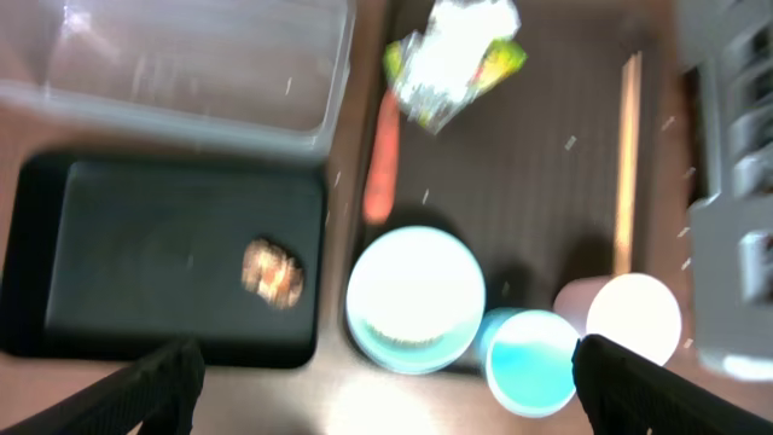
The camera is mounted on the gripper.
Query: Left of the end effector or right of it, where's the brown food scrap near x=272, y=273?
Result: Left
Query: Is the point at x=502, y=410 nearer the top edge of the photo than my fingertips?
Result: No
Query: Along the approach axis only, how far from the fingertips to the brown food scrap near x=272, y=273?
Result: Roughly 233 mm
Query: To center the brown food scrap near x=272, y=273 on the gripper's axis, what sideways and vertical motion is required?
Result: Left 109 mm / down 134 mm
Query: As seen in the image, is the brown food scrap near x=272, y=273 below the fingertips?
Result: No
